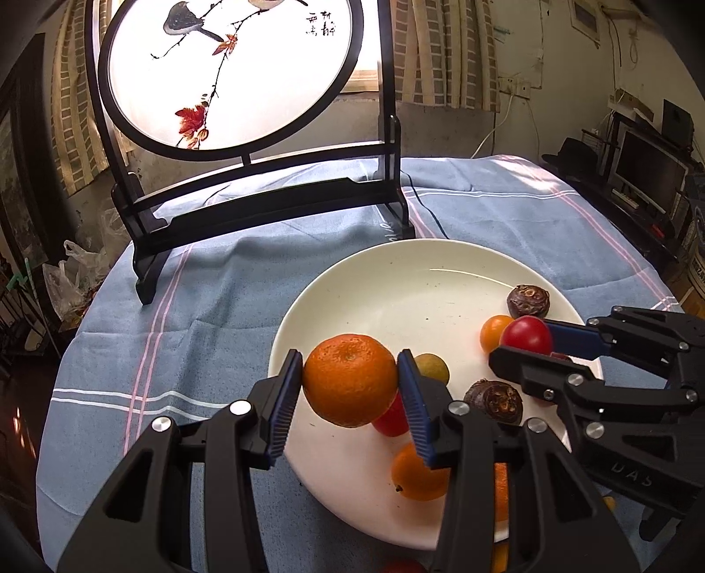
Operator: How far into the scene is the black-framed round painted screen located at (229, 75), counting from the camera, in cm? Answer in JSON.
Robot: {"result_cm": 19.7}
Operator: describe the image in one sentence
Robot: A black gripper holds an orange citrus fruit over a white plate of small fruits on a cloth-covered table, with a round painted screen behind it.
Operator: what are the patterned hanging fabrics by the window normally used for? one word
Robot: Shading
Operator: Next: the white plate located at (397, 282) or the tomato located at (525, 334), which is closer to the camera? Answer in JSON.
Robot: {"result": "tomato"}
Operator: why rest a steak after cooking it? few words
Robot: So the juices redistribute
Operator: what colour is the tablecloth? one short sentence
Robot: The tablecloth is blue with white and pink stripes.
